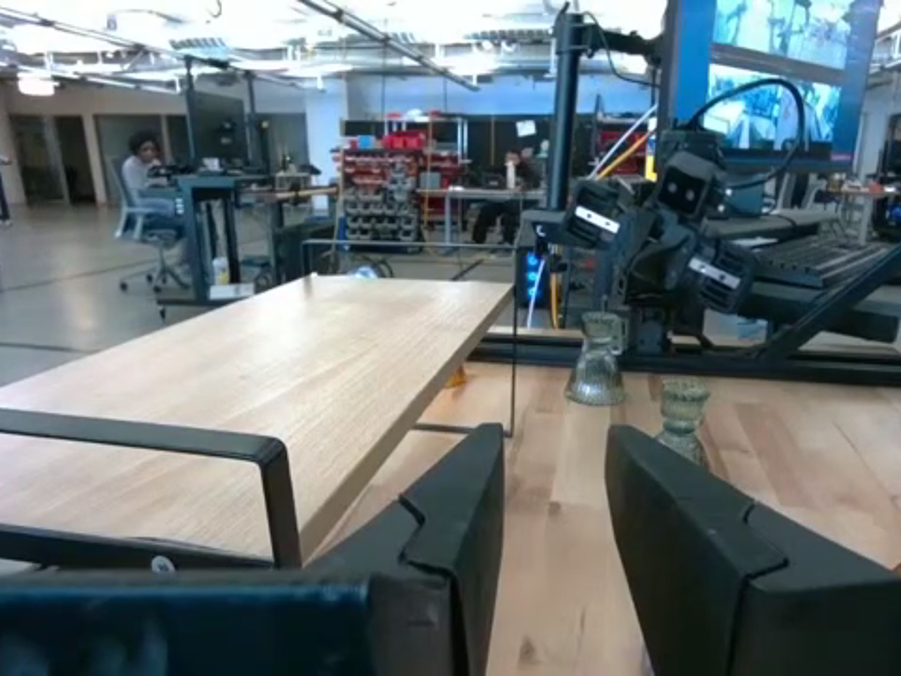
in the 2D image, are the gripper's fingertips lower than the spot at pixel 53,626 no
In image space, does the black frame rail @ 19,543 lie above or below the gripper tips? below
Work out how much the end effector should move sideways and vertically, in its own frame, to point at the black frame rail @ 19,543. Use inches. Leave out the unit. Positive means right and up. [-6.1, -2.4]
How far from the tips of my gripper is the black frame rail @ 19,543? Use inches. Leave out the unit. 6.8
